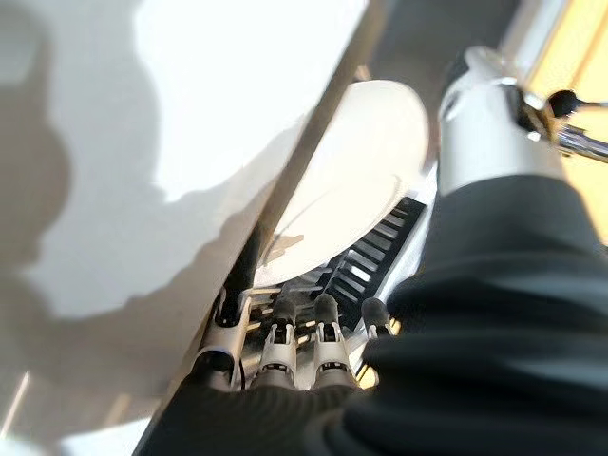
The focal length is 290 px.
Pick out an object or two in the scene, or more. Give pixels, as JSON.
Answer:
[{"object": "plate", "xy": [362, 171]}]

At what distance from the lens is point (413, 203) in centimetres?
38.6
